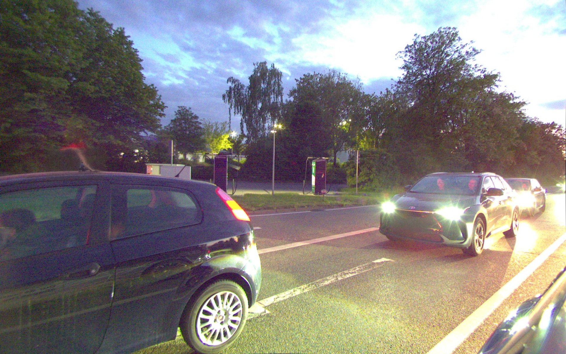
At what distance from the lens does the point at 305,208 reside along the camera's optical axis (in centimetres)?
1241

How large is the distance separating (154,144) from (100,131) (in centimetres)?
1137

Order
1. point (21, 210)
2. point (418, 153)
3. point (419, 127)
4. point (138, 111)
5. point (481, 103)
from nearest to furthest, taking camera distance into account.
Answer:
1. point (21, 210)
2. point (138, 111)
3. point (418, 153)
4. point (419, 127)
5. point (481, 103)

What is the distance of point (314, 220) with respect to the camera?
9.54 m

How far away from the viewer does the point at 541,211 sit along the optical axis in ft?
41.3

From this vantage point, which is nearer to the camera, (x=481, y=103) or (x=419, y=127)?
(x=419, y=127)

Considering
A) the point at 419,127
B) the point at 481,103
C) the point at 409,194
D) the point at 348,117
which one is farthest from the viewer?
the point at 348,117

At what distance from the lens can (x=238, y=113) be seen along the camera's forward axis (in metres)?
37.1

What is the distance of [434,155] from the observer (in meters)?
28.7

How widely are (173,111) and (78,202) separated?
47.6 m

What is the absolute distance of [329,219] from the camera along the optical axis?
32.3 ft

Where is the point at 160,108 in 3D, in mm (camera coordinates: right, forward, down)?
(-9230, 22818, -4899)

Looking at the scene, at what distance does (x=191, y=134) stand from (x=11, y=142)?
86.1 feet

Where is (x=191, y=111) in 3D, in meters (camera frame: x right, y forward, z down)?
(-14.05, 46.79, -9.54)

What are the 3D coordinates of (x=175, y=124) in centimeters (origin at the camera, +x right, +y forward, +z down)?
(-1603, 4528, -737)

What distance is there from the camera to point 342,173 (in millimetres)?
42196

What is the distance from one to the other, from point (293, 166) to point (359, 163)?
12923mm

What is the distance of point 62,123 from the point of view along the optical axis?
55.2ft

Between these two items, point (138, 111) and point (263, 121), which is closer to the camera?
point (138, 111)

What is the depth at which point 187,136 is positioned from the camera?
4447cm

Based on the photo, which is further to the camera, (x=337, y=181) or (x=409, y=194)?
(x=337, y=181)

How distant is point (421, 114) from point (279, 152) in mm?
16551

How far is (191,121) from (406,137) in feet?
107
